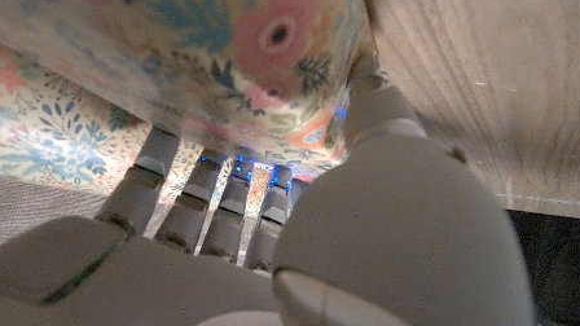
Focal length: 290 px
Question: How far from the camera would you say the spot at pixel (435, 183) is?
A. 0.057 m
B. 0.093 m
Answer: A.

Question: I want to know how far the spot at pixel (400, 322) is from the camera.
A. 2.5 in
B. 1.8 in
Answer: B.

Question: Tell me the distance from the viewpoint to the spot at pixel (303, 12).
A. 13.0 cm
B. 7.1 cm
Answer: B.

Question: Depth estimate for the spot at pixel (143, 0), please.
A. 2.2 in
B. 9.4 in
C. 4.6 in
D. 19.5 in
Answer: A.

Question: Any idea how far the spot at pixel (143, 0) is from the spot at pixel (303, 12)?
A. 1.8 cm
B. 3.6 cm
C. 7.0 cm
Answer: B.

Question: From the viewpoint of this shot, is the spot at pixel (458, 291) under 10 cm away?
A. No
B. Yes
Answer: B.

